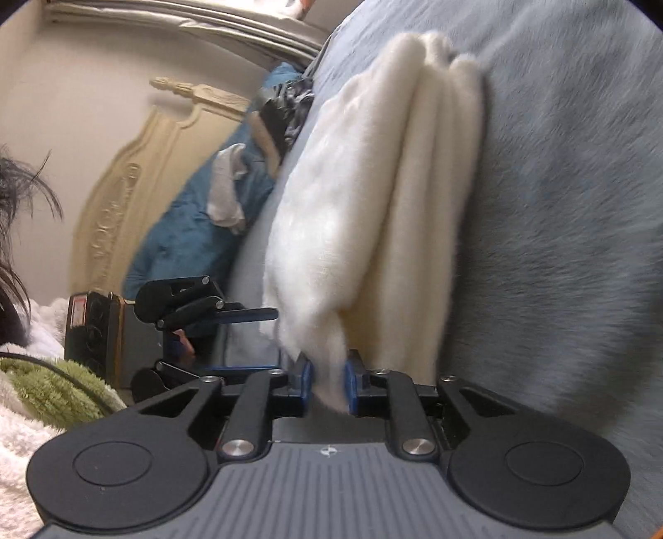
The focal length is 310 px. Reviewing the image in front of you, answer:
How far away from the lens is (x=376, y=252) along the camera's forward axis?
0.156 metres

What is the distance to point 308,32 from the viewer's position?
1339mm

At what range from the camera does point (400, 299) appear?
0.148m

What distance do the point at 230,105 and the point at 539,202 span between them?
1.777 meters

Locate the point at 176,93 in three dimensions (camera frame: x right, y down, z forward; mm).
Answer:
(-886, -1103, 1377)

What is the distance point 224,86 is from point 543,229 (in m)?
1.927

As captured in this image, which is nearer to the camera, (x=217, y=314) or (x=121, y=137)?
(x=217, y=314)

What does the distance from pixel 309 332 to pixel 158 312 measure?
196 mm

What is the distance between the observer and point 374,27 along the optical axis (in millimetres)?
436

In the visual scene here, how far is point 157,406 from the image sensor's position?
0.226 ft

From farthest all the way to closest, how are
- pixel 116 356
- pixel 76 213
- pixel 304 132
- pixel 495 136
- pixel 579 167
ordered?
pixel 76 213 → pixel 304 132 → pixel 116 356 → pixel 495 136 → pixel 579 167

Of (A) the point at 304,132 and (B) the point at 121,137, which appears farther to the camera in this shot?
(B) the point at 121,137

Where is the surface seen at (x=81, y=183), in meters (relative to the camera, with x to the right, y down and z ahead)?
(-1.385, -0.565, 1.240)

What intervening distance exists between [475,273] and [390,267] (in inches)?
1.87

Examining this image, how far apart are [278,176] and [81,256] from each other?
4.157 ft

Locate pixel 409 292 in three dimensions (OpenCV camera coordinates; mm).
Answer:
(39, 3, 147)

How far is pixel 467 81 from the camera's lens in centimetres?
16.1

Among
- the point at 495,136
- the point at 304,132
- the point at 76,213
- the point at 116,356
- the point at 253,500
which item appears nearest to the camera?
the point at 253,500

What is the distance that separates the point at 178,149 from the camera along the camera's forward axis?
1.404 meters

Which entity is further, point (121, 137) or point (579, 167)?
point (121, 137)

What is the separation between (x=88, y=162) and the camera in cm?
125.0

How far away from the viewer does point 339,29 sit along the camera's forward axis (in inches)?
29.62

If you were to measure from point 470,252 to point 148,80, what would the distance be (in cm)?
206.0
